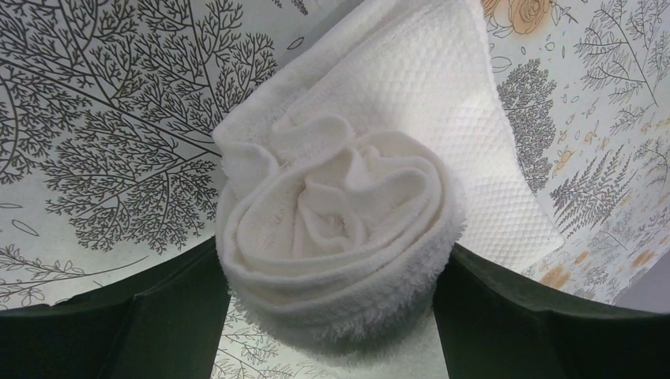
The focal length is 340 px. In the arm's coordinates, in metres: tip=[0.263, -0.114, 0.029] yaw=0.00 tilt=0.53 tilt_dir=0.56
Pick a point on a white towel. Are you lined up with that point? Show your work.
White towel: at (340, 214)
Where the gripper would land: (330, 237)
Offset right in the image ≈ -0.011 m (as if seen from straight overhead; perspective puts the point's pixel right of the landing spot)
Offset up in the image ≈ 0.037 m
Image right, in the arm's axes = (cos(yaw), sin(yaw)) = (cos(0.00), sin(0.00)) = (1.000, 0.000)
Image up, in the arm's axes = (-sin(yaw), cos(yaw)) = (0.000, 1.000)
Move = offset right × image right + offset up × image up = -0.011 × (1.000, 0.000) + 0.037 × (0.000, 1.000) = (-0.011, 0.037) m
Goal = tip + move = (0.263, -0.114) + (-0.011, 0.037) = (0.252, -0.077) m
Distance to move = √((-0.011)² + 0.037²) = 0.039 m
Lined up (within 0.02 m)? 0.039 ≥ 0.02, so no
